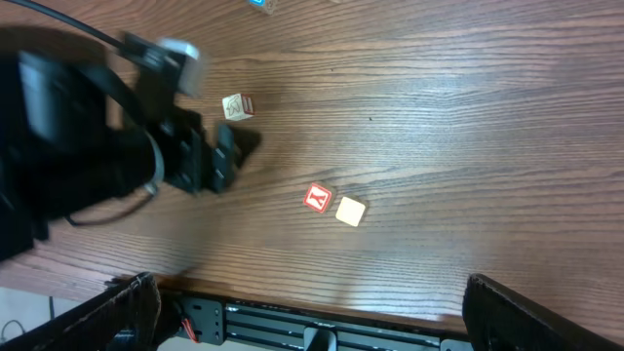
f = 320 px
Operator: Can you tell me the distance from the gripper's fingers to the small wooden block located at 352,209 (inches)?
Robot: ~11.9 inches
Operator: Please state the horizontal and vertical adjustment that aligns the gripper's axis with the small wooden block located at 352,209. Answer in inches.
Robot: right by 2.0 inches and down by 5.2 inches
